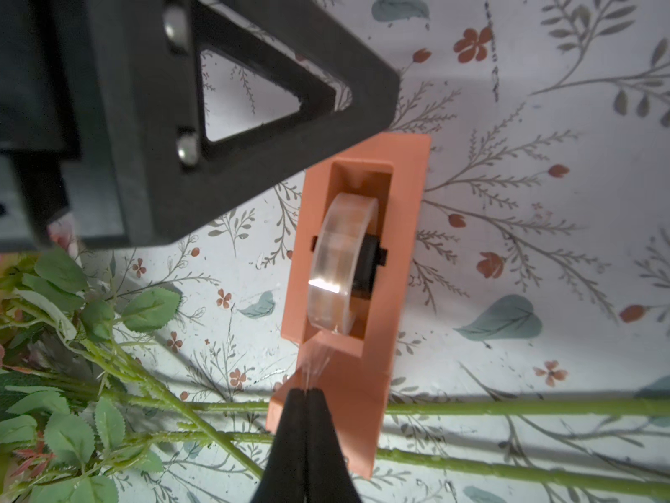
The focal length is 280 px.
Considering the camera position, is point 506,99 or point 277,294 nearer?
point 506,99

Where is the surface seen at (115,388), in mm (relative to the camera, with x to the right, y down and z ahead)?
(-184, 107, 218)

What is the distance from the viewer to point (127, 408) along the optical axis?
0.213m

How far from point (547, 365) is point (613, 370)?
2.2cm

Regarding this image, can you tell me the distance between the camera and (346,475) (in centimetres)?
6.2

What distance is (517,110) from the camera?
139 mm

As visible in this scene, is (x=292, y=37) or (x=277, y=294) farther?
(x=277, y=294)

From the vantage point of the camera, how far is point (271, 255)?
17.6cm

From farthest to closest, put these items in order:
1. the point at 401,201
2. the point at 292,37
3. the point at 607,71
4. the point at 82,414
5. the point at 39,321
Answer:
the point at 82,414
the point at 39,321
the point at 607,71
the point at 401,201
the point at 292,37

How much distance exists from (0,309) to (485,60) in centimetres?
36.9

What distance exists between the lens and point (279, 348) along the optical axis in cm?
17.4

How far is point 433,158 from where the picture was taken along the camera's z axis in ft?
0.490

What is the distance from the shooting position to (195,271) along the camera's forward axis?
19.3 centimetres

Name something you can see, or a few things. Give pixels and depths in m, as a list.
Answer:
- orange dispenser (403,243): 0.097 m
- roll (338,260): 0.093 m
- tape (313,361): 0.130 m

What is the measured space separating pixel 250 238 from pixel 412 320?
0.108 meters

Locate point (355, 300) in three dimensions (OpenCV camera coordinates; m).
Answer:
(0.007, 0.017, 0.108)

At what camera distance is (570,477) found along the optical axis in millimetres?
134

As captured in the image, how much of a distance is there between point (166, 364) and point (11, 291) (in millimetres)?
137
